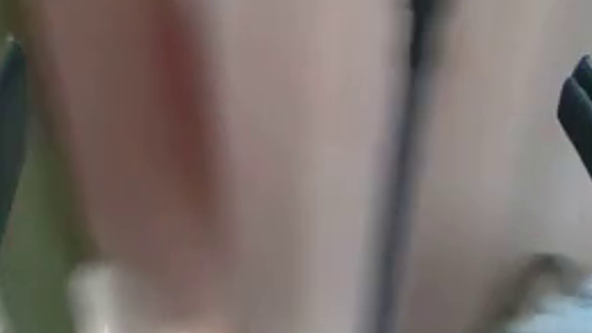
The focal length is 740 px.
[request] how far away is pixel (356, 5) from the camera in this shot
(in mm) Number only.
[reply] 753
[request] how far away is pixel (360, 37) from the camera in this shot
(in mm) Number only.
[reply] 778
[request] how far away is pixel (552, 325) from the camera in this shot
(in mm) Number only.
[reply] 787
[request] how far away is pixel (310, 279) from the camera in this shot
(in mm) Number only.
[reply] 1069
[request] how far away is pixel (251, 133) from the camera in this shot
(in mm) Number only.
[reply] 883
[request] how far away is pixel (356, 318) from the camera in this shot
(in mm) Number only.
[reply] 1116
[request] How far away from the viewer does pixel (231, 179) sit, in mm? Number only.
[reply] 932
